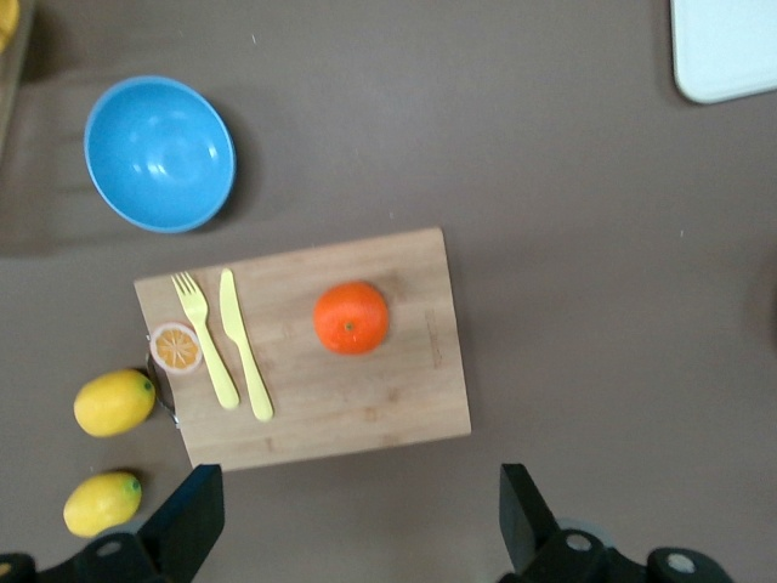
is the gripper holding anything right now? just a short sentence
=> no, the gripper is open with nothing between its fingers.
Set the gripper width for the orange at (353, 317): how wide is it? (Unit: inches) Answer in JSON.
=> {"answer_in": 3.0}
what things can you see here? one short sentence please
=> there's a blue bowl, a wooden board, a yellow fork and knife, a whole orange fruit, a citrus slice, two lemons, a white item at the top right, part of something yellow at the top left and black gripper fingers.
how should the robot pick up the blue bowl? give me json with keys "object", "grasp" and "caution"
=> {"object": "blue bowl", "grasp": "pinch the rim with one finger inside and one outside", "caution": "lift slowly and keep it level so it doesn't tip"}
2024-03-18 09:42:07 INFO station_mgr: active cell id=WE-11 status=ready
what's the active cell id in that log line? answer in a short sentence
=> the active cell id is WE-11.
